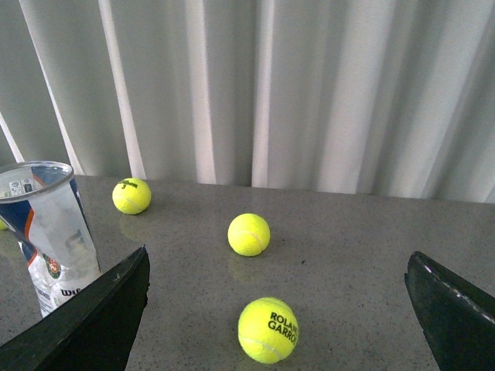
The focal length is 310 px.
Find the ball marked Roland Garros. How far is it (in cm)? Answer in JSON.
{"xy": [268, 329], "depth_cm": 31.0}
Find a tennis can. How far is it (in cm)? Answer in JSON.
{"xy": [47, 231], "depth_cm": 26.2}
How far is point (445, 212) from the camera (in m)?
0.62
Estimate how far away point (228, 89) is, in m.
0.60
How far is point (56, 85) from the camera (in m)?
0.60
